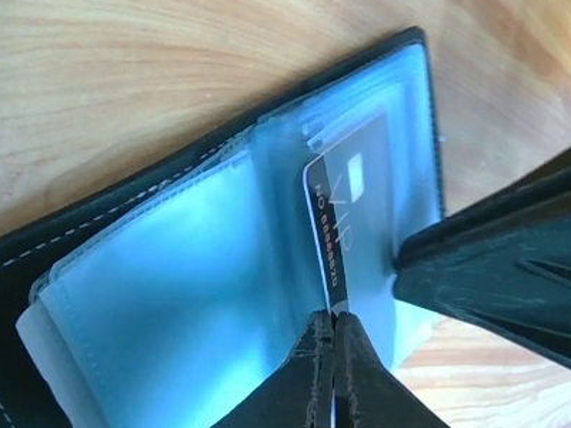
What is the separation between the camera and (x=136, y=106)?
0.438 feet

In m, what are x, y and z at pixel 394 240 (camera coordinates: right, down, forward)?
(0.033, 0.008, 0.184)

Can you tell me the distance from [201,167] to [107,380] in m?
0.05

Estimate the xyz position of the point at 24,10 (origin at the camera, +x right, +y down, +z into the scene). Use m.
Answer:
(-0.046, -0.036, 0.115)

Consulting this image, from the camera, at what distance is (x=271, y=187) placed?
0.502 ft

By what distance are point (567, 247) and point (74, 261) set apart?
0.12 metres

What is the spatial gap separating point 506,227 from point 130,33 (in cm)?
10.3

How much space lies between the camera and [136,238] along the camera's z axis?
0.416 ft

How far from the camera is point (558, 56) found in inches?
11.49

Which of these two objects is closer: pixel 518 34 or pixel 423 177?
pixel 423 177

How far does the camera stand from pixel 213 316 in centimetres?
14.2

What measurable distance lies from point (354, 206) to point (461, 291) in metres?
0.04

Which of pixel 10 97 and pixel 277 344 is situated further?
pixel 277 344

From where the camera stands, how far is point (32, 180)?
0.12 meters

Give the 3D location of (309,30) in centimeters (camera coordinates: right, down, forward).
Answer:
(0.7, -4.9, 16.7)

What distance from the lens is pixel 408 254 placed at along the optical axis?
17.7cm

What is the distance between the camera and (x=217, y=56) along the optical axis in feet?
0.48

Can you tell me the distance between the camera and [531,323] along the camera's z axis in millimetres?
171

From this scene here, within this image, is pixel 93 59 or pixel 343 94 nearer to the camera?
pixel 93 59

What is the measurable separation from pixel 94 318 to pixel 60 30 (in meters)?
0.05

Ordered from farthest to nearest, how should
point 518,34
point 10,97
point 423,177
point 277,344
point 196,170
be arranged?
point 518,34
point 423,177
point 277,344
point 196,170
point 10,97

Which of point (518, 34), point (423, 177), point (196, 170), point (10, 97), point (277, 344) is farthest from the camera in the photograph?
point (518, 34)

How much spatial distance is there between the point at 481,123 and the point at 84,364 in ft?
0.60
